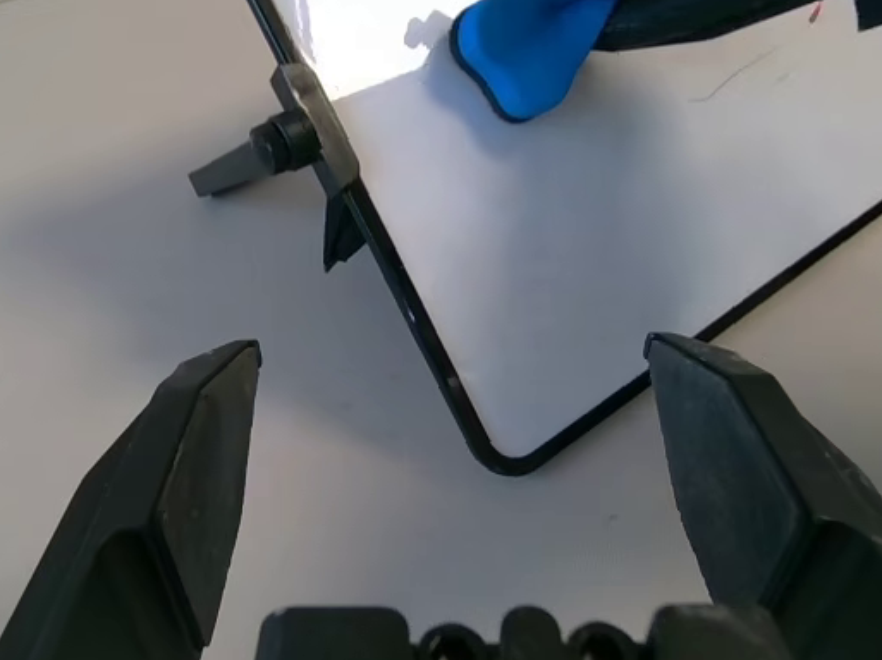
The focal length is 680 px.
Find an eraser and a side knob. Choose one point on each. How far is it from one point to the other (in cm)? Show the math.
Eraser: at (526, 43), depth ≈ 9.6 cm
Side knob: at (262, 148), depth ≈ 8.5 cm
Gap in the image plane ≈ 4.0 cm
Depth gap = 9.6 - 8.5 = 1.1 cm
Distance = √(gap in the image plane² + depth gap²) = √(4.0² + 1.1²) = 4.1 cm
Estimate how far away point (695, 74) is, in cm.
11.8
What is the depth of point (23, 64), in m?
0.183
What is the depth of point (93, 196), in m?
0.149
